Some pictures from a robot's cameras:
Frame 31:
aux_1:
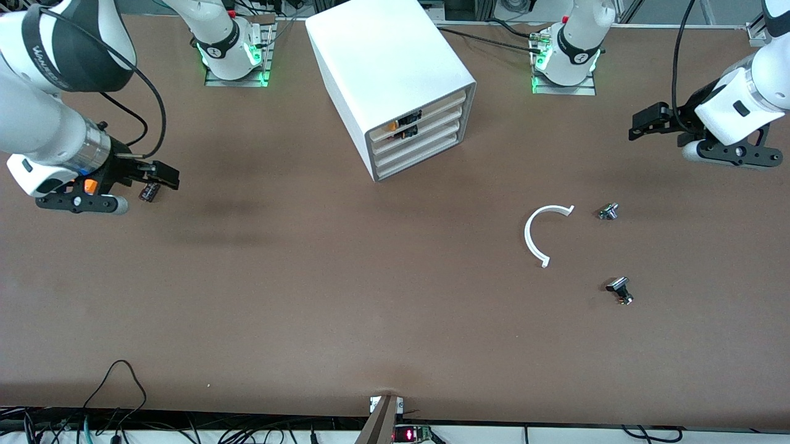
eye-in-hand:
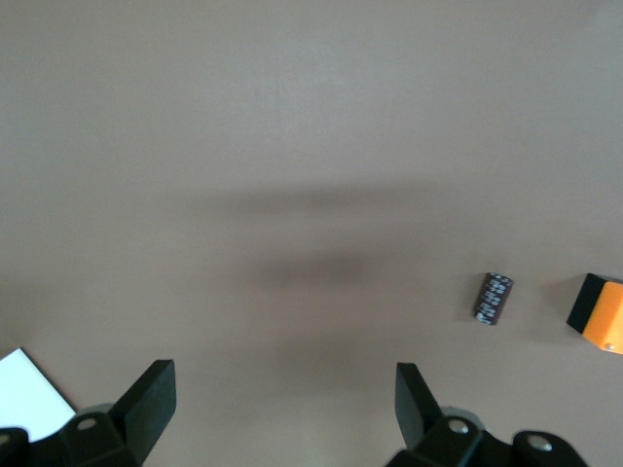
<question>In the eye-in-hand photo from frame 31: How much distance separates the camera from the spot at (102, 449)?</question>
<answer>9.6 cm</answer>
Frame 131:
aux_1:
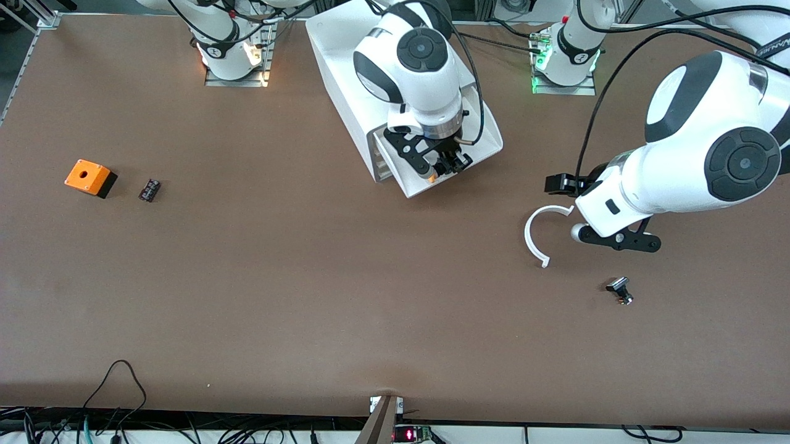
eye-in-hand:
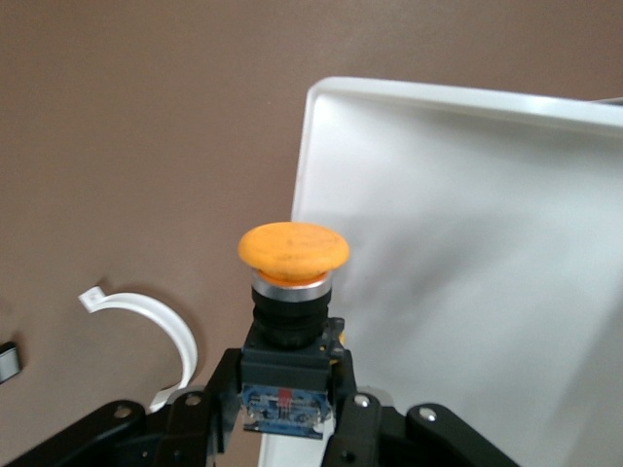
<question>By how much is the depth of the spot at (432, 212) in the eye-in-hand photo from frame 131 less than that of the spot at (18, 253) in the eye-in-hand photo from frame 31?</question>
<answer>30.2 cm</answer>
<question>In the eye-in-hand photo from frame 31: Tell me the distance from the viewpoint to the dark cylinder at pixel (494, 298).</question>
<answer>46.7 cm</answer>
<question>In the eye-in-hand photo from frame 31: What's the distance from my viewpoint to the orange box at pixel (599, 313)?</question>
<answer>45.6 cm</answer>
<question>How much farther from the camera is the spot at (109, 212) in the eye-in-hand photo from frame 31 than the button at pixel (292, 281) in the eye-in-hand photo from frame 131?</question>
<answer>33.4 cm</answer>
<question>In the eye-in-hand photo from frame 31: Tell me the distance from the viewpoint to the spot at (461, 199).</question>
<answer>46.0 cm</answer>
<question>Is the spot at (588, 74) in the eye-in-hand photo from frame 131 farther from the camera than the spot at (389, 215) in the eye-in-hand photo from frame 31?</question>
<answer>No</answer>
